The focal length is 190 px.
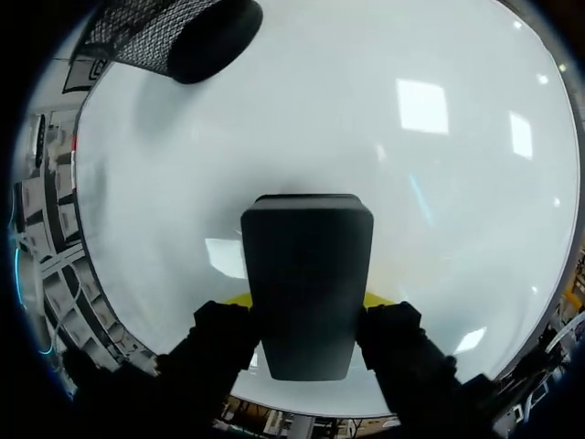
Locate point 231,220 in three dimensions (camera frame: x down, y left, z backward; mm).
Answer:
(1, 44, -112)

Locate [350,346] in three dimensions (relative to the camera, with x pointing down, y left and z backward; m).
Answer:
(0.070, -0.026, -0.087)

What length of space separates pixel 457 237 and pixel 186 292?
21.4 cm

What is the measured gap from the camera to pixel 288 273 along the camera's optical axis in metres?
0.08

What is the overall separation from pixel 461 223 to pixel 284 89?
12.3 cm

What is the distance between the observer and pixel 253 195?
10.4 centimetres

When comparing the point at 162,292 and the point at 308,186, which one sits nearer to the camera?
the point at 308,186

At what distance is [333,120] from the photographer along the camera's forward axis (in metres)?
0.09

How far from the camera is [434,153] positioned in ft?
0.26

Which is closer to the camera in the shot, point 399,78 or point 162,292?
point 399,78

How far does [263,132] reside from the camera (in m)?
0.09

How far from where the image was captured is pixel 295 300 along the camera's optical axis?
0.262 feet

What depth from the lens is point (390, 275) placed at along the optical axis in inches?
3.97

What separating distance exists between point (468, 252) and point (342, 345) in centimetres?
9.5

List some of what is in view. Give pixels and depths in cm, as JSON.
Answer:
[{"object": "eraser", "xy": [308, 283], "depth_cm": 7.8}]

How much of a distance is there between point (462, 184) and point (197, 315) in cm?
15.3

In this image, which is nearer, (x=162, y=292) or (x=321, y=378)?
(x=321, y=378)

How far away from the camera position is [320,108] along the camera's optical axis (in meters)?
0.09
